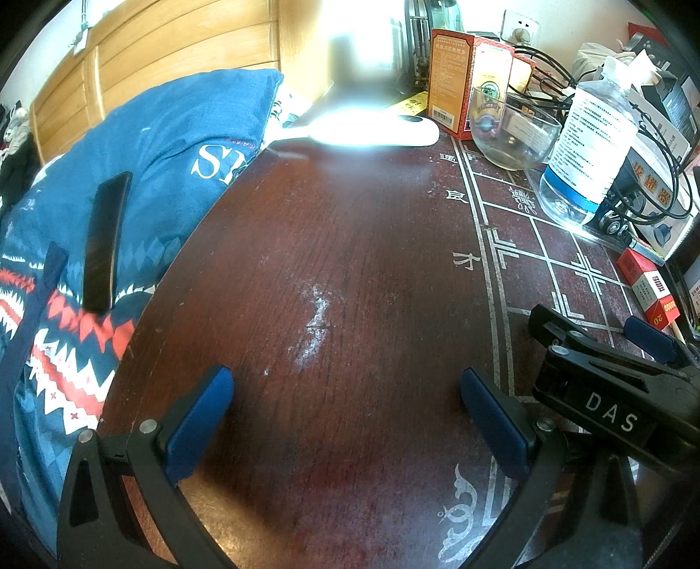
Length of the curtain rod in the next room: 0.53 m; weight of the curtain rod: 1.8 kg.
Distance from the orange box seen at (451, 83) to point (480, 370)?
about 35.6cm
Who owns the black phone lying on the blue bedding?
Can't tell from the photo
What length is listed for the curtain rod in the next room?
The curtain rod's length is listed as 0.53 m.
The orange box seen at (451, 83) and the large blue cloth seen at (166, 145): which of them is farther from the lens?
the orange box
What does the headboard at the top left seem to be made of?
Wood
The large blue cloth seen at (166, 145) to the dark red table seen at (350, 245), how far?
about 22.9cm
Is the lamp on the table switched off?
No, the lamp is glowing brightly.
